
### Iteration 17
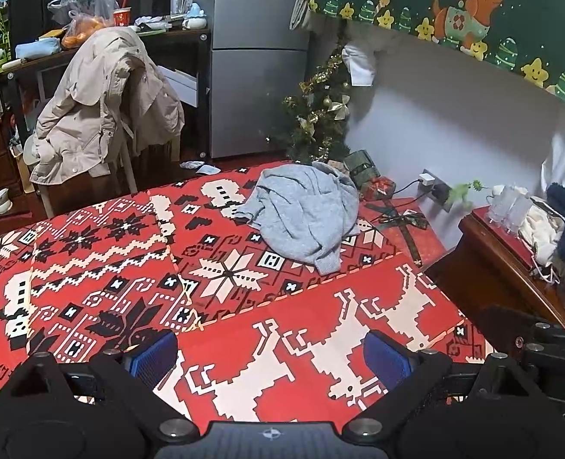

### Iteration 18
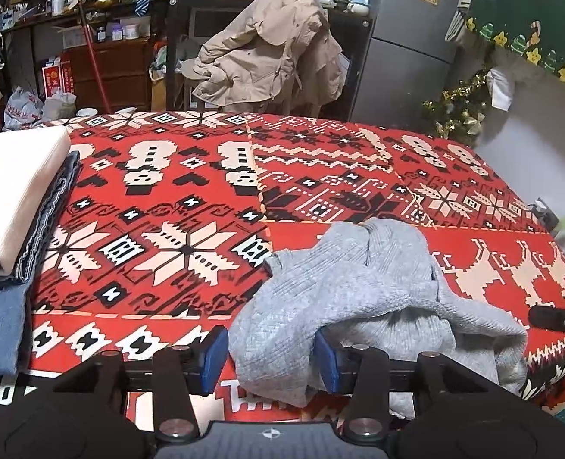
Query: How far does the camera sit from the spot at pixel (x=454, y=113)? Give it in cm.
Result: 136.7
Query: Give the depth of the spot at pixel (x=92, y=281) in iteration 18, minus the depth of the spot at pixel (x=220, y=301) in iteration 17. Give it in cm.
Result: -13.4
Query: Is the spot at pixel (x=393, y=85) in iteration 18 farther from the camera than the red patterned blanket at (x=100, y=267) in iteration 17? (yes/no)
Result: Yes
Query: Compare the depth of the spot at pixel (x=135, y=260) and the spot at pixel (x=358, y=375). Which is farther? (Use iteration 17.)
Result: spot at pixel (x=135, y=260)
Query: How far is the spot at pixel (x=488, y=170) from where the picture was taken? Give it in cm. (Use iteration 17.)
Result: 89.1
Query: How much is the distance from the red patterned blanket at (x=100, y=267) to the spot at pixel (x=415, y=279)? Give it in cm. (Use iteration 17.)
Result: 45.7
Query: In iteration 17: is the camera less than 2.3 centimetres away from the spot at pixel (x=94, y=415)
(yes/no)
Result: No
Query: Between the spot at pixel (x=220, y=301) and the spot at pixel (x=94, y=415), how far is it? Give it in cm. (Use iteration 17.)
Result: 33.5
